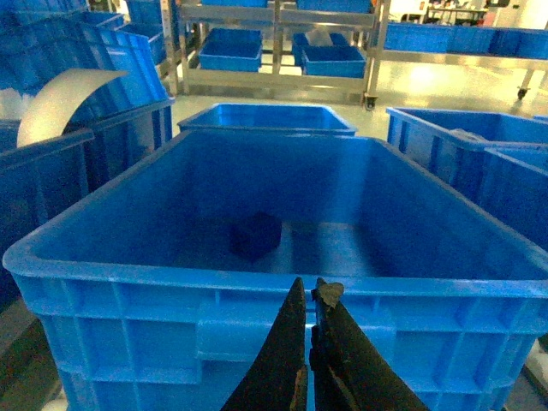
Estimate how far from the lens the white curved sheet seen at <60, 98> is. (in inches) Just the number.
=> 19.4
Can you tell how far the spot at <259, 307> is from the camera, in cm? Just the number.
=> 18.1
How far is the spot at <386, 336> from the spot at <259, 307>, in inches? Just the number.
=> 2.7
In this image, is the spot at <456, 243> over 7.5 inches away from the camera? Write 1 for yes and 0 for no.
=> 1
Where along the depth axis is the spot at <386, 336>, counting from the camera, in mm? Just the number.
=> 178
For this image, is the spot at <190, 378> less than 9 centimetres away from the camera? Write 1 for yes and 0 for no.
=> 0
